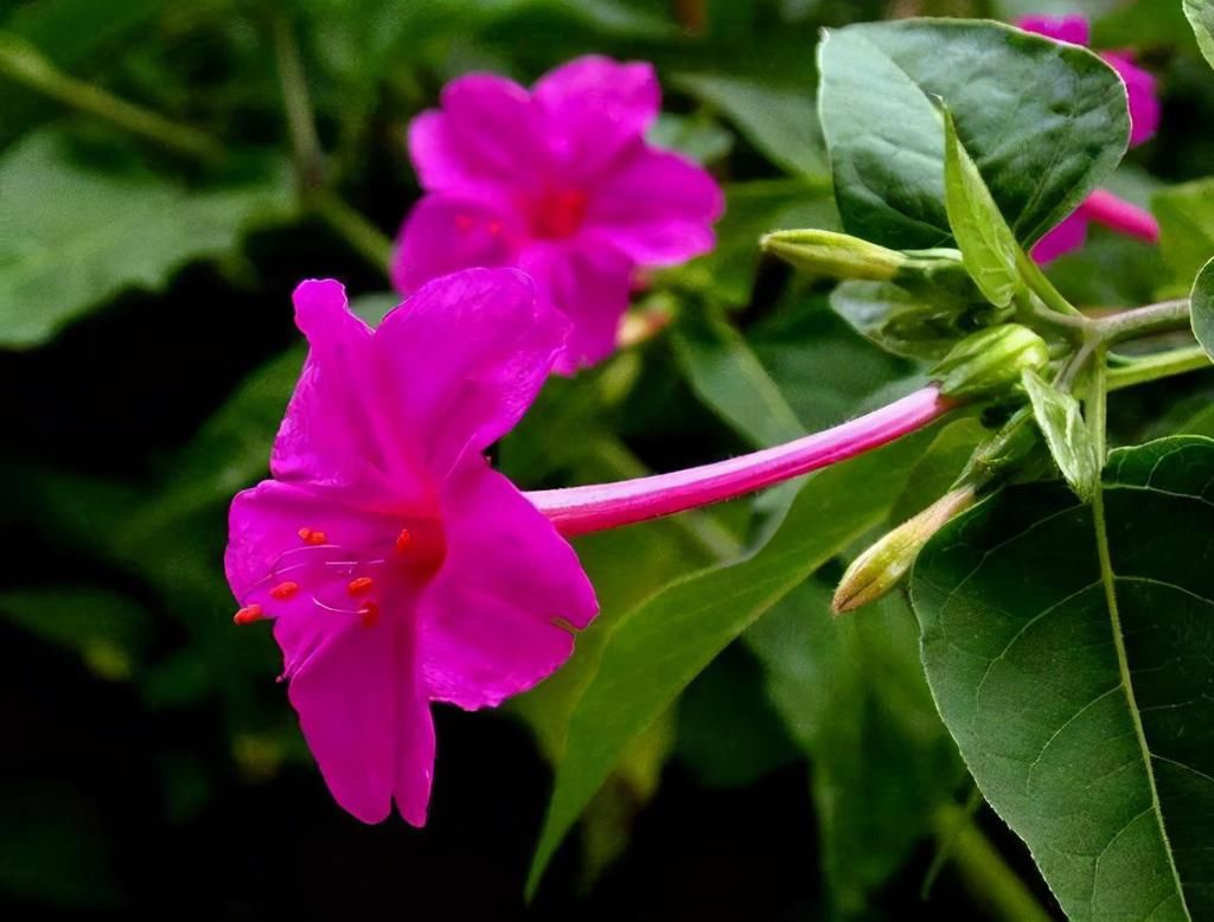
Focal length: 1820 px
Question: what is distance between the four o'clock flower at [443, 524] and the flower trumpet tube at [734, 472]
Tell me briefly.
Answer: Best guess: 0.8 inches.

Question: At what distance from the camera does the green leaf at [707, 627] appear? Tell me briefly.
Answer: Its depth is about 4.9 inches.

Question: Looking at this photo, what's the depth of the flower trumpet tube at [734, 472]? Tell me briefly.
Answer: I'd say 4.6 inches.

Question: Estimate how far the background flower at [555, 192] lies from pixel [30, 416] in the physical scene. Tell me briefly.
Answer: About 3.2 inches, straight-line.

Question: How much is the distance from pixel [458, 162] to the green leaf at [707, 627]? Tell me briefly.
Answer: That's roughly 2.8 inches.

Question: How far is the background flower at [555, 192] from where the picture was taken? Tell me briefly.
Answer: 7.2 inches, roughly.

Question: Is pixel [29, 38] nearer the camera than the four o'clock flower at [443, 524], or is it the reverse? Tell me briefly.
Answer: The four o'clock flower at [443, 524], I think.

